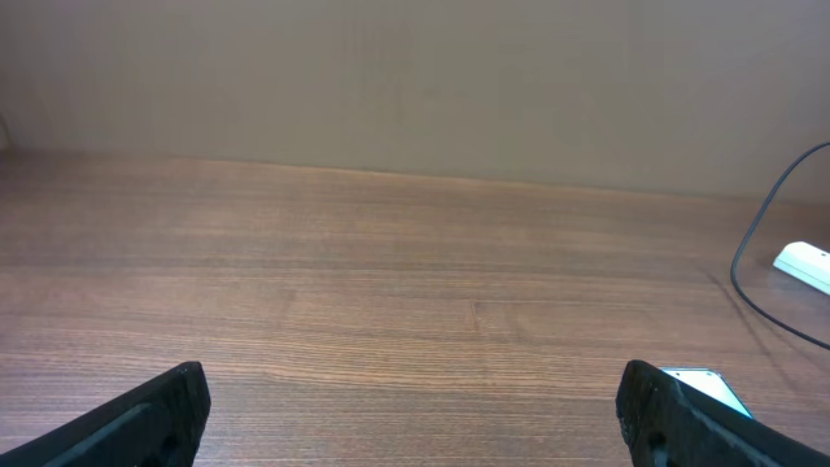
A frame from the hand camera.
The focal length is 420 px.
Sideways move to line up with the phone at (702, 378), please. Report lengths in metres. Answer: 0.228 to the right
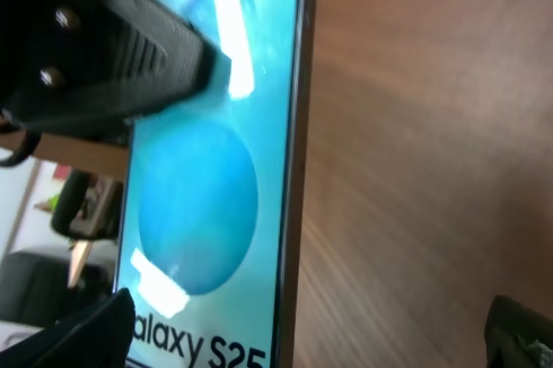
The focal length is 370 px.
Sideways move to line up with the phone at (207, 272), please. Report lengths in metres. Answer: 0.027 to the left
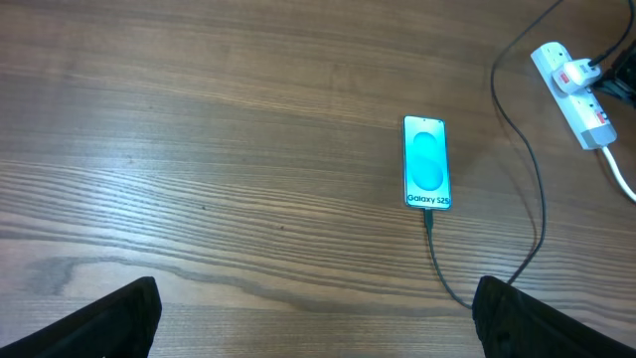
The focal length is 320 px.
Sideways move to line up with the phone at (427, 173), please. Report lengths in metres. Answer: 0.163 to the right
